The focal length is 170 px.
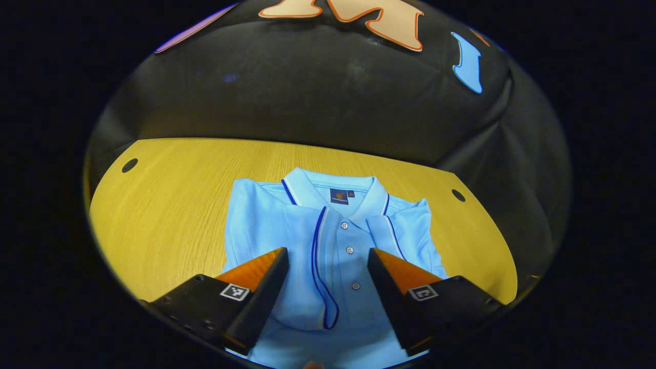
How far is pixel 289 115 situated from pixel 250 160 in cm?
11.9

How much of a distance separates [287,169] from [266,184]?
2.28 inches

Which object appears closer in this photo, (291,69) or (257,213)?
(257,213)

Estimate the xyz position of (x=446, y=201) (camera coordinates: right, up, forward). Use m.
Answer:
(0.267, -0.036, 0.298)

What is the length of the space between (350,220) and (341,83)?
258mm

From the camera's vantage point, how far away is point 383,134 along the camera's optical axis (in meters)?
0.334

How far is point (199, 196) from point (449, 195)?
49.8 centimetres

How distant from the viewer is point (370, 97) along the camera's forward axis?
0.860ft

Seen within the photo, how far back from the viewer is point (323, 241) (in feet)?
0.516

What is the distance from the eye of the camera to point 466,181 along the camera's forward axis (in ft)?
1.808

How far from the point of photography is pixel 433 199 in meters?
0.289

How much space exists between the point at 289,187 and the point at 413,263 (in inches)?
7.37

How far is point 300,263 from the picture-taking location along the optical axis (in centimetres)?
13.5

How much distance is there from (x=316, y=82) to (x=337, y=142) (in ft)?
0.502

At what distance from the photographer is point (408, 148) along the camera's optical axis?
1.231 ft

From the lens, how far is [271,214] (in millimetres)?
172

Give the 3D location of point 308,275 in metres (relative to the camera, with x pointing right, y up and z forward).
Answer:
(-0.018, -0.091, 0.126)

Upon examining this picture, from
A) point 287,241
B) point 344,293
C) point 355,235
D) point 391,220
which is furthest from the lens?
point 391,220

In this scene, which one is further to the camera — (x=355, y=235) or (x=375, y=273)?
(x=355, y=235)

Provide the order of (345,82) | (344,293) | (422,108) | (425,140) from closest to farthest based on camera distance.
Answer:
1. (344,293)
2. (345,82)
3. (422,108)
4. (425,140)

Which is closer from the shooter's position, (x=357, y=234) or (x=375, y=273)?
(x=375, y=273)

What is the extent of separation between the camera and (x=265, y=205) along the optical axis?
17.9 centimetres

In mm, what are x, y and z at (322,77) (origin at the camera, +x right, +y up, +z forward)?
(-10, 215, 222)
